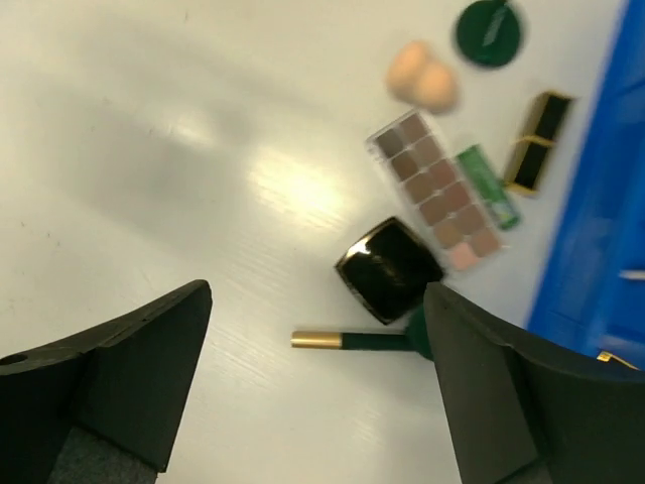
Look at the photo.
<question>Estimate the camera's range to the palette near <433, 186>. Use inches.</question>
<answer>About 12.2 in from the camera.</answer>
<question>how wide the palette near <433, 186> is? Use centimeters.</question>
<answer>roughly 4.8 cm</answer>
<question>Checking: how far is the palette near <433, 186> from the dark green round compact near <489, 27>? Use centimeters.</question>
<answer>About 12.6 cm apart.</answer>
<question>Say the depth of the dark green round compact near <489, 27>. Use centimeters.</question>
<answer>Approximately 29.7 cm.</answer>
